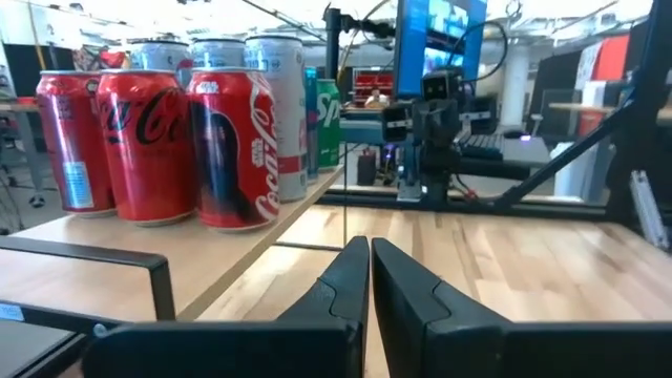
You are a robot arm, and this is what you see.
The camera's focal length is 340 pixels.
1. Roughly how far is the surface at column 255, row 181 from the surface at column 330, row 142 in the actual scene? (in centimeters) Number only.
22.3
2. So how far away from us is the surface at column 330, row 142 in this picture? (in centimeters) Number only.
46.1
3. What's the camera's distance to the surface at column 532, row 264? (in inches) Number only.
20.4
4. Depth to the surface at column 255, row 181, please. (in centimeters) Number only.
25.2
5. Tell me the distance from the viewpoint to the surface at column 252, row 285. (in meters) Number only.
0.468
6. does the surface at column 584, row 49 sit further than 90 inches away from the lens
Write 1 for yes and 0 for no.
1
